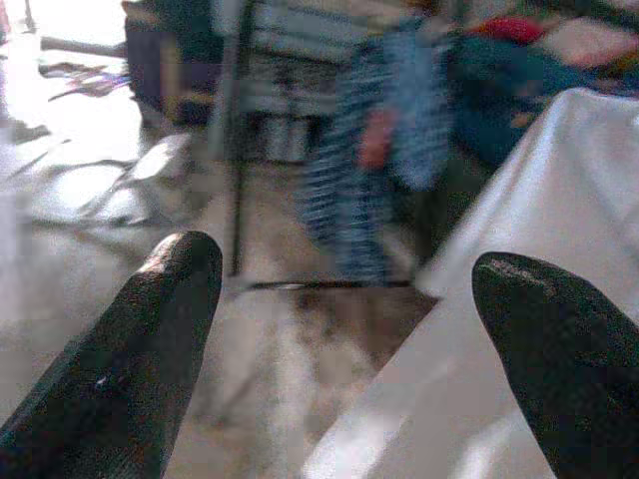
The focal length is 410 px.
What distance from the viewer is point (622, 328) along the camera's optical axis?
0.063 m

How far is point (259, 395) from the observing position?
833 mm

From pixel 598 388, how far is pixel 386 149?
0.414 m

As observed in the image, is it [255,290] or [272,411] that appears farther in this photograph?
[255,290]

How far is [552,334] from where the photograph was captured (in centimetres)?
7.0

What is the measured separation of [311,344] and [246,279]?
252 millimetres

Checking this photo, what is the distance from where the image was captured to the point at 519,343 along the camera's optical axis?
82 millimetres

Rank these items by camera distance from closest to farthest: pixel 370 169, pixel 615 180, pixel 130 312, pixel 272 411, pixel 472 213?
pixel 130 312 < pixel 615 180 < pixel 472 213 < pixel 370 169 < pixel 272 411

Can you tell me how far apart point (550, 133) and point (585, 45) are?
2.771 feet

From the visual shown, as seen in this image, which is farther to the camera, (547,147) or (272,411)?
(272,411)

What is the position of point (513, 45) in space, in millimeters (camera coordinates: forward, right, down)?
(1009, 486, -493)

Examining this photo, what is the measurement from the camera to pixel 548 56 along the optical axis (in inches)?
36.50

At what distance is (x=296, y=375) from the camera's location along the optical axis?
885 mm

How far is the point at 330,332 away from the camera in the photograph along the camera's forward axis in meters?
0.994

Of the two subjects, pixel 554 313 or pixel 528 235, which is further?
pixel 528 235

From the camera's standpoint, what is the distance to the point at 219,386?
32.65 inches

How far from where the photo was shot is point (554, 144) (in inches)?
12.70

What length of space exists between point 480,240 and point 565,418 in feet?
1.069

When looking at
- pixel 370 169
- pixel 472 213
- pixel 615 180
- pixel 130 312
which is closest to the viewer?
pixel 130 312

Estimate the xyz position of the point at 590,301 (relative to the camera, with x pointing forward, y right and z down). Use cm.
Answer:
(6.8, 4.6, 1.1)

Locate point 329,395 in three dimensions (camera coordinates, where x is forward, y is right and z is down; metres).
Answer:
(0.866, 0.018, 0.336)

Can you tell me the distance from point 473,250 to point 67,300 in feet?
2.915

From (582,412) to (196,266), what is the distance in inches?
2.92
